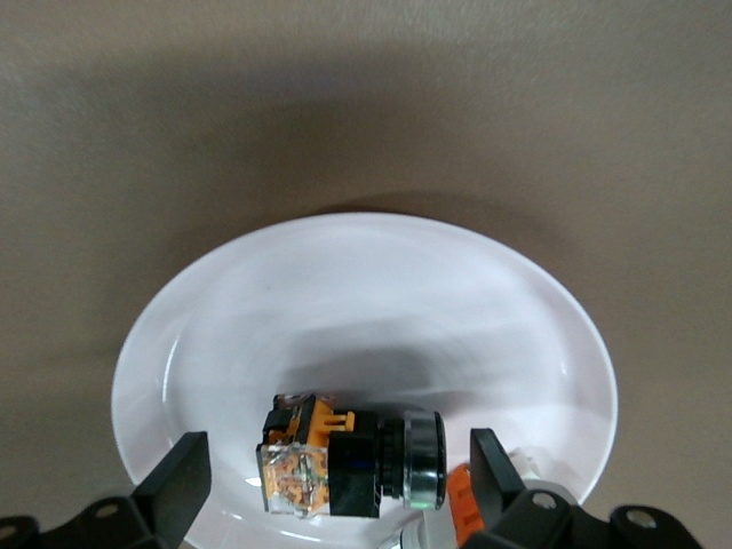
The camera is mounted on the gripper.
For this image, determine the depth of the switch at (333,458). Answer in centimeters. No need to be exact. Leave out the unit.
16

